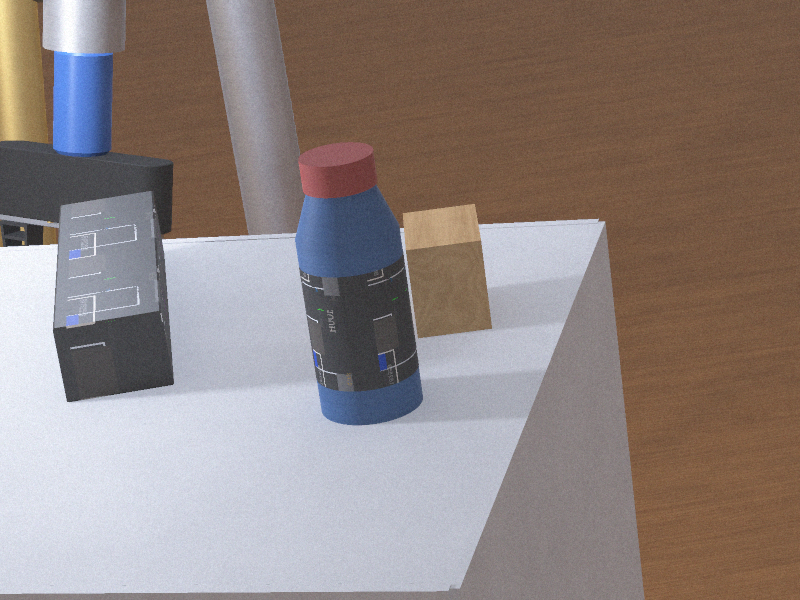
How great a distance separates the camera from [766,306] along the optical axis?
2.47 m

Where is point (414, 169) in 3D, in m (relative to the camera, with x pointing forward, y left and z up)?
(3.083, -0.020, 0.176)

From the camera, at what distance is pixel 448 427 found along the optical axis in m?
0.91

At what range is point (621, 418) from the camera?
1.13 meters

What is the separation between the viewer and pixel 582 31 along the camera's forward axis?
3635mm

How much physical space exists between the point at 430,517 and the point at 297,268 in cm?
29.0

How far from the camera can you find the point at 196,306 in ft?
3.52

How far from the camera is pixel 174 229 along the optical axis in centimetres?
297.9

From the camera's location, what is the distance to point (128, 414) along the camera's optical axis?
0.96 m

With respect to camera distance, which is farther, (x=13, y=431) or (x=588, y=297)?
(x=588, y=297)

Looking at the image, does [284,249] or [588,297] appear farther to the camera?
[284,249]

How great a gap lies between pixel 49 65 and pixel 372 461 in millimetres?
3084

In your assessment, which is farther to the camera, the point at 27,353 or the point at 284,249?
the point at 284,249

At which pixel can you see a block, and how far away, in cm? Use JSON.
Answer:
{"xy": [446, 271], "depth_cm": 98.9}

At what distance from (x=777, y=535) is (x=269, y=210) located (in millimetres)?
524

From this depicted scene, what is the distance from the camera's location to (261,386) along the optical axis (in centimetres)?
97.2

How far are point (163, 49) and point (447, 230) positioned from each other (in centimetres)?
293.6

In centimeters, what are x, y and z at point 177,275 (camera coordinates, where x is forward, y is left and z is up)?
(111.7, 10.9, 1.2)
